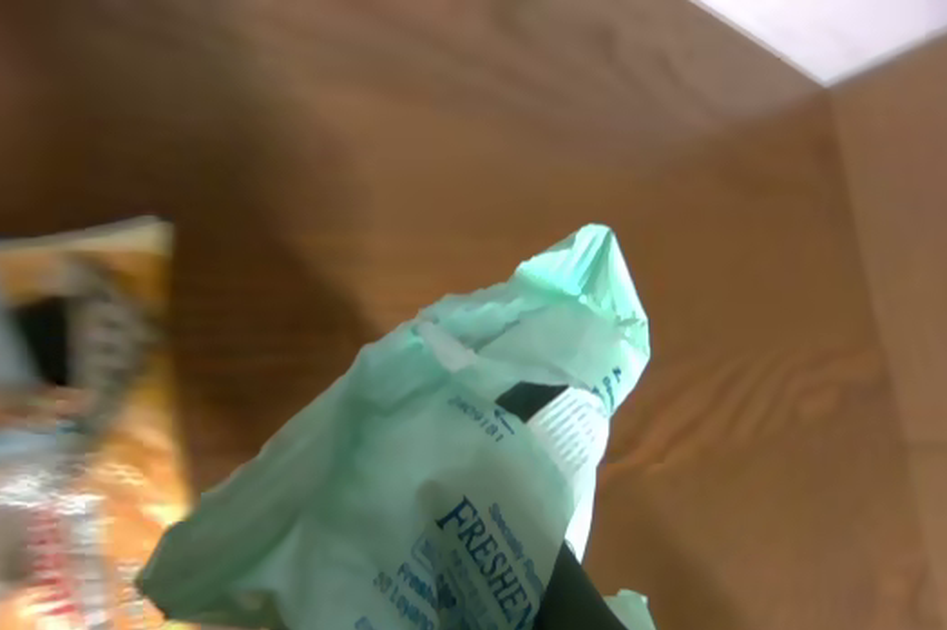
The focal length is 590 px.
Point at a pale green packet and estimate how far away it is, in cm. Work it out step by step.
Location: (370, 544)
Edges: (344, 376), (541, 591)
Size in pixels = sqrt((541 - 344)^2 + (591 - 376)^2) = 292 px
Real size ≈ 3.5 cm
Distance = focal length * real size / size in pixels = 590 * 3.5 / 292 = 7.1 cm
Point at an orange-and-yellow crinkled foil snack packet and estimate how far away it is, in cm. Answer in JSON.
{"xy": [20, 487], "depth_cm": 12.2}
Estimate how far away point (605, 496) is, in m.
0.302
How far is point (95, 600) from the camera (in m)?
0.130
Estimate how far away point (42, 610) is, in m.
0.122
